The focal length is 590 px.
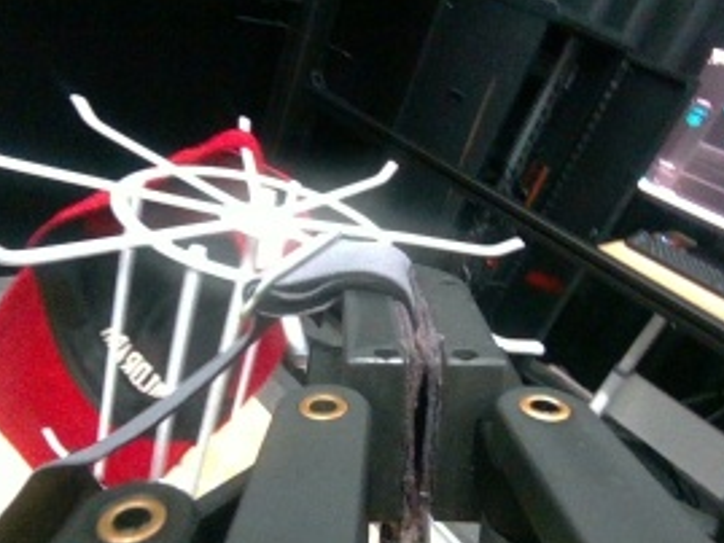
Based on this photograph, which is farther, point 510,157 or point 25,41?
point 510,157

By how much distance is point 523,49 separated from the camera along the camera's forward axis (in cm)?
142.8

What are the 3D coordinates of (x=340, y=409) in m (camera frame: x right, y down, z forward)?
(-0.003, 0.017, 0.072)

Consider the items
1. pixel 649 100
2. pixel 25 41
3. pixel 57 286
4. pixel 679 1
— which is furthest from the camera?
pixel 679 1

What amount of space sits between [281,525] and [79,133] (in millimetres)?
1468

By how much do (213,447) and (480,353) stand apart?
596 mm

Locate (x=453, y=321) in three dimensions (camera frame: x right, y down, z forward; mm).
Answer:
(14, 8, 92)

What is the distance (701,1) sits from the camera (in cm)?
163.2

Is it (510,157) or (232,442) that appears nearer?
(232,442)

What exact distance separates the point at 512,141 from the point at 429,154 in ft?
2.834

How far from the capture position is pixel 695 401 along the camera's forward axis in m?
1.739

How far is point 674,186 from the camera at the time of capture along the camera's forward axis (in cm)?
141.7

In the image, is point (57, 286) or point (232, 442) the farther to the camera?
point (232, 442)

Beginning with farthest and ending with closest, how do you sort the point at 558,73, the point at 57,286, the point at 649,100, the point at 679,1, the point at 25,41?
1. the point at 558,73
2. the point at 679,1
3. the point at 649,100
4. the point at 25,41
5. the point at 57,286

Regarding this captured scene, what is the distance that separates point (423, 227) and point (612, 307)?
0.813 m

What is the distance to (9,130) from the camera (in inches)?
48.34

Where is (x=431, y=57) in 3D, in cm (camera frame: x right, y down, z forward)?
(18.3, -56.4, 156.8)

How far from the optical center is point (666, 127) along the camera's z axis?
138.8cm

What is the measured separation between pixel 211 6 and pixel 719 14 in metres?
1.333

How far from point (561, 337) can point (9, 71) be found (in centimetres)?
186.4

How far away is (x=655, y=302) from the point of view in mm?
999

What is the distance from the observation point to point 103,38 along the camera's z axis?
122.3cm

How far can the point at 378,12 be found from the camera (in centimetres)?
158.8
